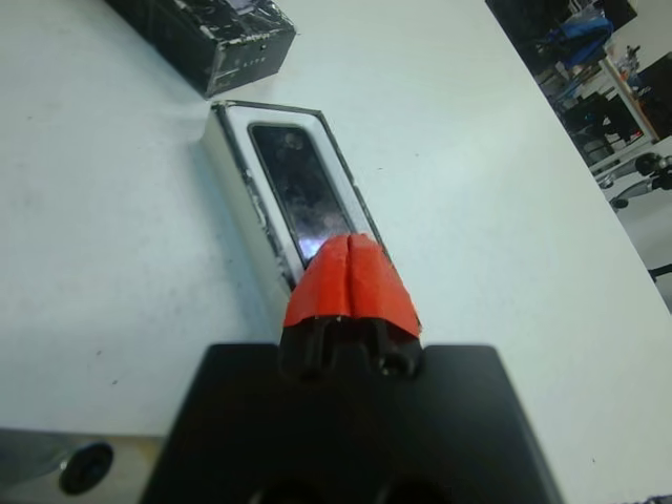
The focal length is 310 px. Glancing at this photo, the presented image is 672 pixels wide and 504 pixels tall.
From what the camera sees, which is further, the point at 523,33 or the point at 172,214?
the point at 523,33

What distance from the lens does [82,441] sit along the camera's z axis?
7.3 cm

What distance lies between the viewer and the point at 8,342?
0.072m

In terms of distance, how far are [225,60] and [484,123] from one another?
276mm

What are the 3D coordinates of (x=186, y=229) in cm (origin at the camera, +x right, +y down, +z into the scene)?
(-5.5, -1.5, 10.7)

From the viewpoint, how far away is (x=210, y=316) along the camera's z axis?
10.1 cm

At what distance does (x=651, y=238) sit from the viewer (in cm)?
273.0

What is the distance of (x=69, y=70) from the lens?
10.5cm

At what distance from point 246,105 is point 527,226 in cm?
25.5

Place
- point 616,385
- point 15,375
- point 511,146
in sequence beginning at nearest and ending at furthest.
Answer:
point 15,375 < point 616,385 < point 511,146

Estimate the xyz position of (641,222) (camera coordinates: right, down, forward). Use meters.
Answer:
(2.663, -0.449, 2.781)

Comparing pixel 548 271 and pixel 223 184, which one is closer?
pixel 223 184

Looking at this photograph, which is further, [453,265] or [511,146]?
[511,146]

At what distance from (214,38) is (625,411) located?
0.365m

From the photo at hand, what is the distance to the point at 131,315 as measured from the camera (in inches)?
3.50

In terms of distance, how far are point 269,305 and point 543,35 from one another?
11.611 feet

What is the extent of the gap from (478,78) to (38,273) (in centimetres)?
42.8

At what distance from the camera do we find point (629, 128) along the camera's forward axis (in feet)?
9.667

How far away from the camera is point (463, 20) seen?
0.427 meters

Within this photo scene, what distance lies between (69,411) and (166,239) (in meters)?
0.053

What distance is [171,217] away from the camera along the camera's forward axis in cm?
10.6

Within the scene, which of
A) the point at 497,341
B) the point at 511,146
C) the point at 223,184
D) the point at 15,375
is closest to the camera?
the point at 15,375

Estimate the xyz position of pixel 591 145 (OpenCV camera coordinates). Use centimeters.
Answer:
(252.6, -130.0, 318.6)
